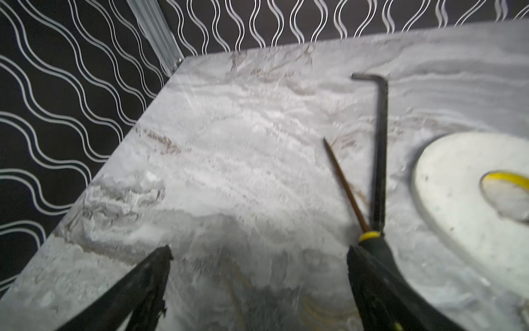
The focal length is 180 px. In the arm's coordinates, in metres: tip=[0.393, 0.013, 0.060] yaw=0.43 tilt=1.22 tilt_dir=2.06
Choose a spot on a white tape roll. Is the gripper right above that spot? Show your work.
White tape roll: at (443, 159)
Where the gripper would land: (270, 283)
Gap right in the image ≈ 0.149 m
Gap up in the image ≈ 0.073 m
Image right, in the arm's axes = (cos(yaw), sin(yaw)) = (cos(0.43), sin(0.43)) = (0.909, 0.417)
Image up, in the arm's axes = (-sin(yaw), cos(yaw)) = (-0.417, 0.909)
Move = gap right * image right + gap up * image up = 0.149 * (0.909, 0.417) + 0.073 * (-0.417, 0.909) = (0.105, 0.128) m
Target = tip + move = (0.393, 0.013) + (0.105, 0.128) = (0.498, 0.141) m
Distance to move = sqrt(0.105^2 + 0.128^2) = 0.166 m
Lined up (within 0.02 m)? 0.166 >= 0.02, so no
